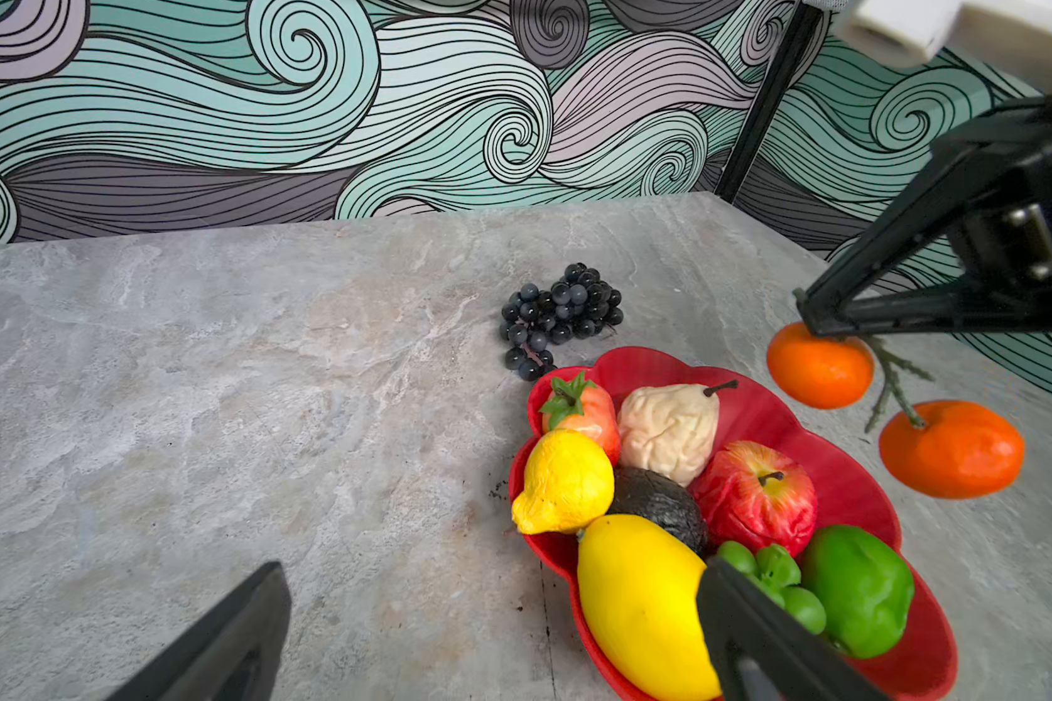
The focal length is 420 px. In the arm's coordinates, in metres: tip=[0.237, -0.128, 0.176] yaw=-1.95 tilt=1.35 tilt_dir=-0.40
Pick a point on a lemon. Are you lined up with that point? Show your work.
Lemon: at (566, 495)
Spot straight below the gripper: below the picture
Error right in the picture ≈ 0.052 m
Error up in the picture ≈ 0.082 m
Picture right, in the arm's axes = (cos(yaw), sin(yaw)) = (cos(-1.95), sin(-1.95)) = (-0.370, -0.929)
Picture up, in the arm's axes = (-sin(yaw), cos(yaw)) = (0.929, -0.370)
Move = error right × picture right + error up × picture up = 0.052 × (-0.370, -0.929) + 0.082 × (0.929, -0.370) = (0.057, -0.079) m
Goal = tip + move = (0.237, -0.128) + (0.057, -0.079) = (0.294, -0.207) m
Length of the move = √(0.057² + (-0.079)²) = 0.097 m
Lined up (within 0.02 m)? 0.097 ≥ 0.02, so no
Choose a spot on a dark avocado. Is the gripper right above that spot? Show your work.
Dark avocado: at (650, 498)
Spot straight below the gripper: below the picture
Error right in the picture ≈ 0.112 m
Error up in the picture ≈ 0.097 m
Picture right, in the arm's axes = (cos(yaw), sin(yaw)) = (cos(-1.95), sin(-1.95)) = (-0.370, -0.929)
Picture up, in the arm's axes = (-sin(yaw), cos(yaw)) = (0.929, -0.370)
Move = error right × picture right + error up × picture up = 0.112 × (-0.370, -0.929) + 0.097 × (0.929, -0.370) = (0.049, -0.140) m
Goal = tip + move = (0.237, -0.128) + (0.049, -0.140) = (0.286, -0.268) m
Length of the move = √(0.049² + (-0.140)²) = 0.148 m
Lined up (within 0.02 m)? 0.148 ≥ 0.02, so no
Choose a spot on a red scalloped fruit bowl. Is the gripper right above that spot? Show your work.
Red scalloped fruit bowl: at (914, 673)
Spot straight below the gripper: below the picture
Error right in the picture ≈ 0.232 m
Error up in the picture ≈ 0.020 m
Picture right, in the arm's axes = (cos(yaw), sin(yaw)) = (cos(-1.95), sin(-1.95)) = (-0.370, -0.929)
Picture up, in the arm's axes = (-sin(yaw), cos(yaw)) = (0.929, -0.370)
Move = error right × picture right + error up × picture up = 0.232 × (-0.370, -0.929) + 0.020 × (0.929, -0.370) = (-0.067, -0.223) m
Goal = tip + move = (0.237, -0.128) + (-0.067, -0.223) = (0.170, -0.351) m
Length of the move = √((-0.067)² + (-0.223)²) = 0.233 m
Lined up (within 0.02 m)? 0.233 ≥ 0.02, so no
